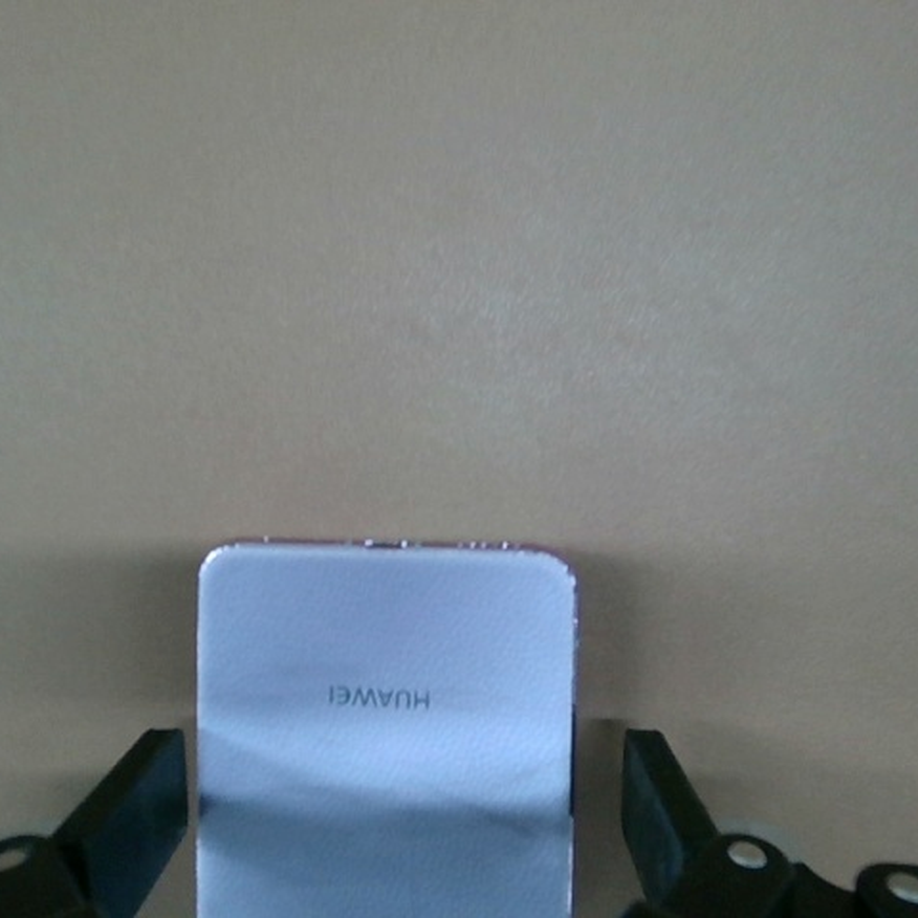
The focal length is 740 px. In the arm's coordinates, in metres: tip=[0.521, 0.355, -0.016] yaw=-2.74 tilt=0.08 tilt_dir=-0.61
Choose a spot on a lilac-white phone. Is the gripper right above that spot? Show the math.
Lilac-white phone: pixel (385, 729)
Going straight down, the gripper lands at: (405, 747)
Offset right in the image ≈ -0.001 m
Offset up in the image ≈ 0.012 m
Image right, in the arm's axes = (cos(yaw), sin(yaw)) = (cos(-2.74), sin(-2.74)) = (-0.920, -0.391)
Image up, in the arm's axes = (-sin(yaw), cos(yaw)) = (0.391, -0.920)
Move = offset right × image right + offset up × image up = -0.001 × (-0.920, -0.391) + 0.012 × (0.391, -0.920) = (0.006, -0.011) m
Goal = tip + move = (0.521, 0.355) + (0.006, -0.011) = (0.527, 0.344) m
Distance to move = √(0.006² + (-0.011)²) = 0.013 m
Lined up (within 0.02 m)? 0.013 < 0.02, so yes
